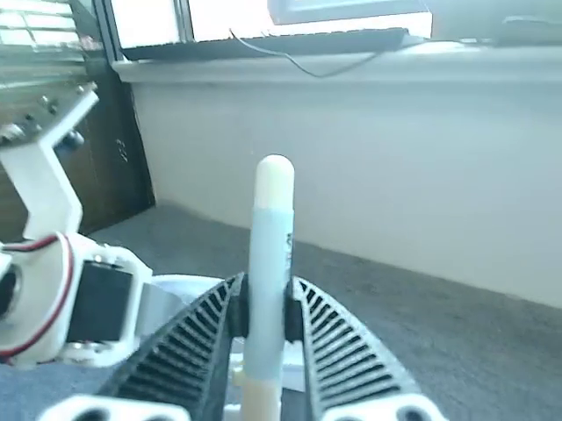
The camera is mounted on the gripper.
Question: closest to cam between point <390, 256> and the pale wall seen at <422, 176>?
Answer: the pale wall seen at <422, 176>

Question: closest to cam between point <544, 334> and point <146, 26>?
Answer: point <544, 334>

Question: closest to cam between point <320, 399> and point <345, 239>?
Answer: point <320, 399>

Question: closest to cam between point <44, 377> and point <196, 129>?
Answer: point <44, 377>

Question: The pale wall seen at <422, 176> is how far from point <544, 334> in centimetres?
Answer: ~21.3 cm

